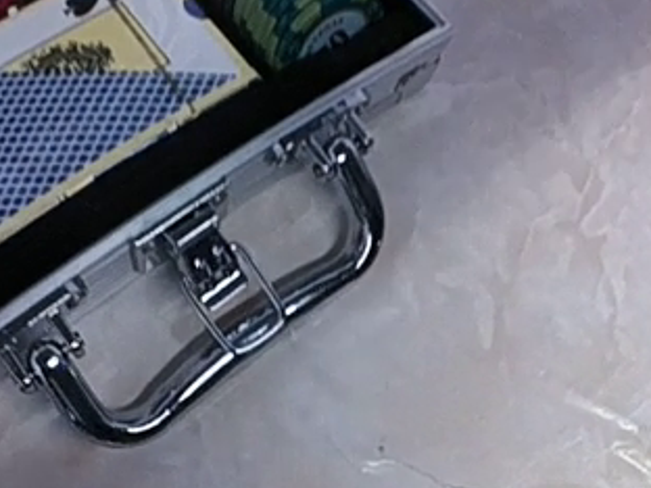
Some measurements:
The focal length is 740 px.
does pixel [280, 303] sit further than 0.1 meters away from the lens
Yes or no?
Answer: yes
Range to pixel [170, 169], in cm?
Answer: 18.7 centimeters
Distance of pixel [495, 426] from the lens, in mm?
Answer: 205 millimeters
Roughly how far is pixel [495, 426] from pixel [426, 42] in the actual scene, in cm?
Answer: 11.5 centimeters
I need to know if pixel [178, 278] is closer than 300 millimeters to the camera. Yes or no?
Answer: yes
